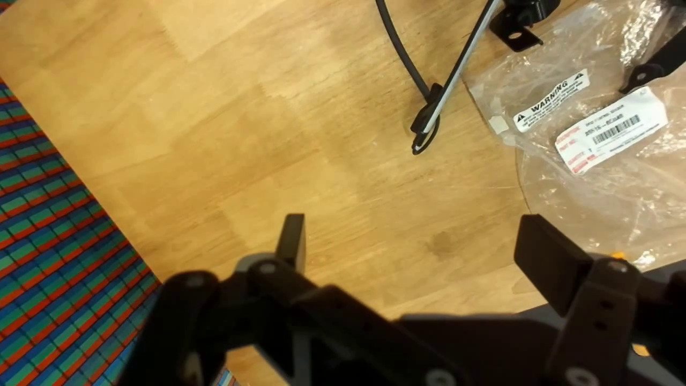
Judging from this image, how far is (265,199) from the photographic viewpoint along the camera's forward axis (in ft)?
1.614

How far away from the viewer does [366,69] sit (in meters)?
0.419

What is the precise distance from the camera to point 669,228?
0.434 m

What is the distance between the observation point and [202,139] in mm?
474

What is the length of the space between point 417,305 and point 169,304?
0.459 m

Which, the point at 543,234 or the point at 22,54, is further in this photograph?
the point at 22,54

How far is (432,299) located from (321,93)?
295 millimetres

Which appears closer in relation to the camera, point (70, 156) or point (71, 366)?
point (70, 156)

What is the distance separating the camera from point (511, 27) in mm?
381

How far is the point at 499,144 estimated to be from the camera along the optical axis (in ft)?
1.403

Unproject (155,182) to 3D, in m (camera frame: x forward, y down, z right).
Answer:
(0.506, -0.016, -0.243)

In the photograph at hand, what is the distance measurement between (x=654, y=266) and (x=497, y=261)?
172 millimetres

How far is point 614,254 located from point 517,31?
27.7cm

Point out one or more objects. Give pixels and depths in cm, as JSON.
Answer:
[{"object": "barcode label", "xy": [612, 131], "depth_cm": 40.2}, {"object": "white strip", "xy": [552, 100], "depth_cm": 40.3}]

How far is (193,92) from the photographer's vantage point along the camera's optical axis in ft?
1.493

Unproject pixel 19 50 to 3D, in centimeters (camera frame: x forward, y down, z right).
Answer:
(46.6, -17.0, -38.4)

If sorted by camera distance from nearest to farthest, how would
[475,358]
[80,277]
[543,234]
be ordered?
[475,358] < [543,234] < [80,277]

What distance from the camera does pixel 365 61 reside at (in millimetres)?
416
